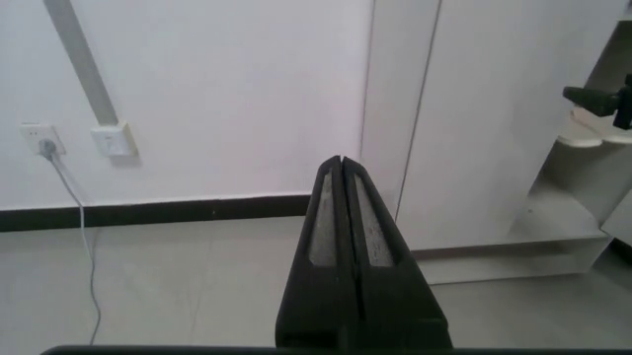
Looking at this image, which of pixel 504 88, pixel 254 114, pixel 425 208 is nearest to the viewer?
pixel 504 88

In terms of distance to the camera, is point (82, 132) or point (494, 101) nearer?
point (494, 101)

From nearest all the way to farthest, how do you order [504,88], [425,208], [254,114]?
[504,88], [425,208], [254,114]

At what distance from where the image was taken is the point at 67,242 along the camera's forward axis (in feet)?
1.923

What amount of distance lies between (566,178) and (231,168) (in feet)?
1.927

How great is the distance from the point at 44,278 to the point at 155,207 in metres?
0.206

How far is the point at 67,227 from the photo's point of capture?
596mm

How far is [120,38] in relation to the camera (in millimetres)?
442

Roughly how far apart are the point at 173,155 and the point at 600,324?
748 mm

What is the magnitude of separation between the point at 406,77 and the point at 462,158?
0.121m

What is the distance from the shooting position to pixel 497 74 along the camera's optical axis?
0.319 m

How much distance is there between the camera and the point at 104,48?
447 millimetres

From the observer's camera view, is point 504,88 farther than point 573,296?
No

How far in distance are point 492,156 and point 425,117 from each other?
0.113m

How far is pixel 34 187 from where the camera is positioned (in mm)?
553

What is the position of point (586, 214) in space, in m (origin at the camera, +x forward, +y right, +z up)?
(0.525, 0.449, -0.056)

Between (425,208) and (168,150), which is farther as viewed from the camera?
(168,150)

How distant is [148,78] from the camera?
474 mm

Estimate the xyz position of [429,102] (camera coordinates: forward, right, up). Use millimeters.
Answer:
(327, 116, 80)

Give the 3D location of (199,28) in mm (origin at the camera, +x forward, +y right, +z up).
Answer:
(445, -160, 213)

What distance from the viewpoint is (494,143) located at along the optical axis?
372mm

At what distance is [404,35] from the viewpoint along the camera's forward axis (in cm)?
33.8

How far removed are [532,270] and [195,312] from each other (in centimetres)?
58.7
